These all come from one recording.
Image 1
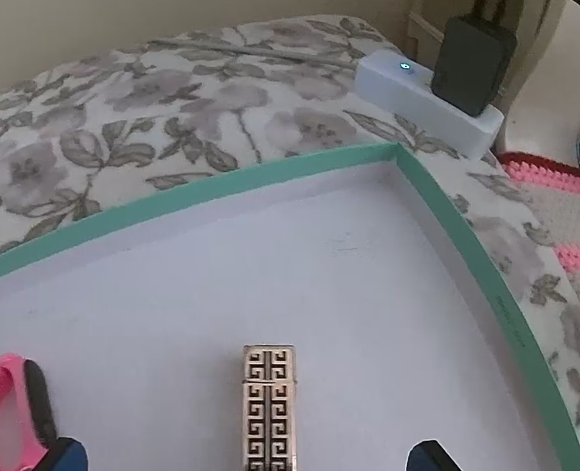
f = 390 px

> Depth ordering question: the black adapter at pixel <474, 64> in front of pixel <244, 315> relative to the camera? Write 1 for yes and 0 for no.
0
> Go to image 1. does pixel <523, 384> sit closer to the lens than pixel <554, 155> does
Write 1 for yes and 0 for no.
1
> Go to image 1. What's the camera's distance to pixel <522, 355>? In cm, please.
15 cm
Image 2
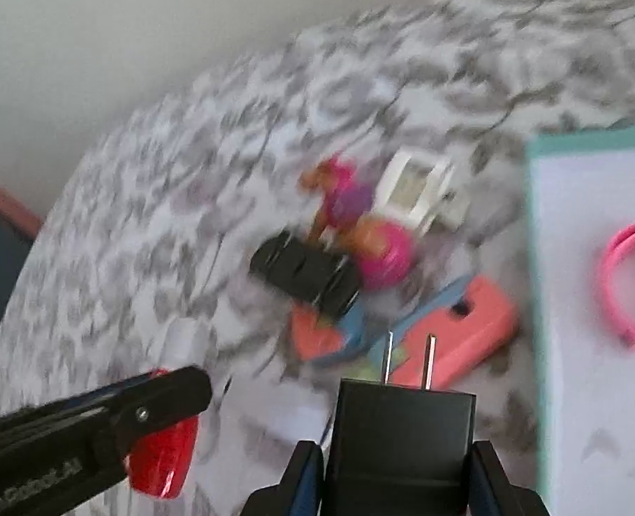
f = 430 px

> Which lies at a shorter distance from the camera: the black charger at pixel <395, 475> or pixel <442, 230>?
the black charger at pixel <395, 475>
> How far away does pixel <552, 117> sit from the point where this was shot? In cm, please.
25 cm
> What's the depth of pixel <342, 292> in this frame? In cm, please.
21 cm
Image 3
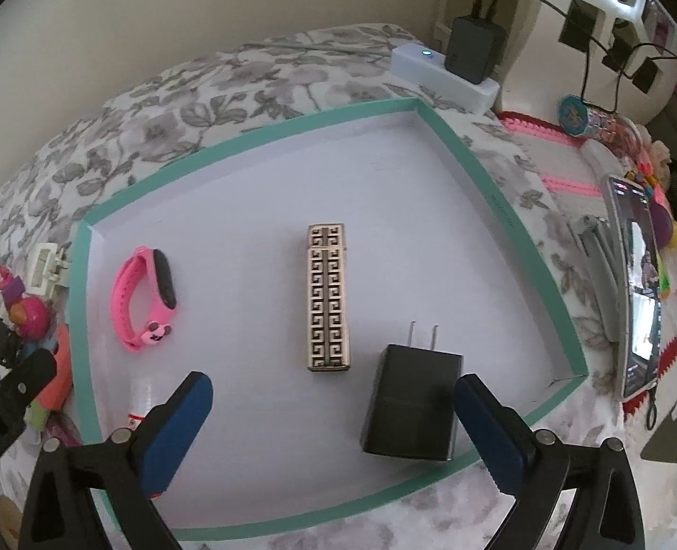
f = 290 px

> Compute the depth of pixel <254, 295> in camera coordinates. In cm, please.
17 cm
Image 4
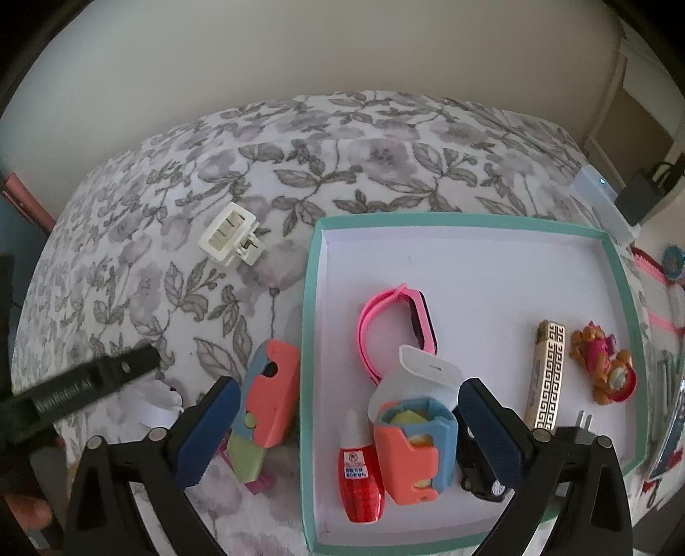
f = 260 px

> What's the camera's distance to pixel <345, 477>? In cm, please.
13 cm
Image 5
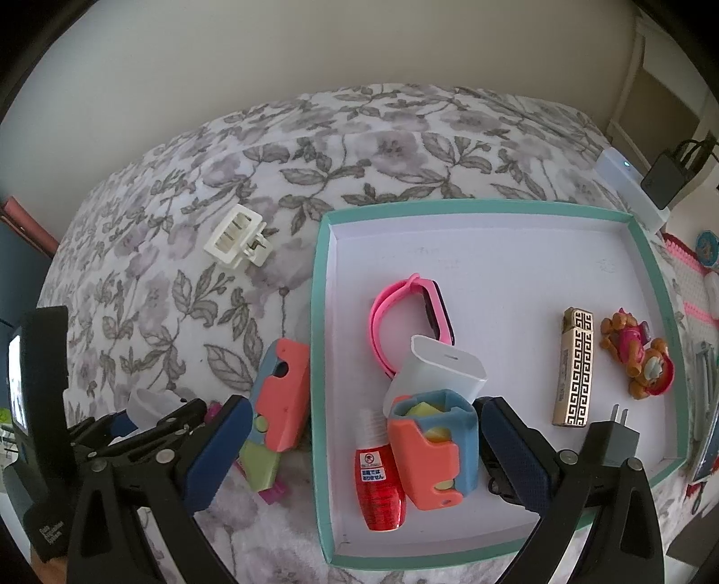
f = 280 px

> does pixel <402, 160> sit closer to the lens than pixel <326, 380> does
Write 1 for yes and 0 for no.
0
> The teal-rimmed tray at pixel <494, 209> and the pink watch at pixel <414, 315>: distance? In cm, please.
10 cm
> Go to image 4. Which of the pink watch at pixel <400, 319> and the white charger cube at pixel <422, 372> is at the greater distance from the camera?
the pink watch
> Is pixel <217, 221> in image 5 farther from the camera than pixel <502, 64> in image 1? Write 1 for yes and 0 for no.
1
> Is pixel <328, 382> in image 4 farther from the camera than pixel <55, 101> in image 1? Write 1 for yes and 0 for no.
0
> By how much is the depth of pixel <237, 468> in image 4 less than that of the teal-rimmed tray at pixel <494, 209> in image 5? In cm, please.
4 cm
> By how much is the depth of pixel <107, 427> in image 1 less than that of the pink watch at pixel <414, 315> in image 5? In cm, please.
4 cm
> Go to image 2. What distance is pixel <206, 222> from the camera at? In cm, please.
39 cm
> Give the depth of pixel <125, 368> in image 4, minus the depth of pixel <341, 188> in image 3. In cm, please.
-8 cm
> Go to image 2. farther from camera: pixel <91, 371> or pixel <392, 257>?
pixel <91, 371>
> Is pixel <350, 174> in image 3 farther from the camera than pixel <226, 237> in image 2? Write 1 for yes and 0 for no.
0
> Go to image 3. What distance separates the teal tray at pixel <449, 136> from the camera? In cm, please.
19 cm
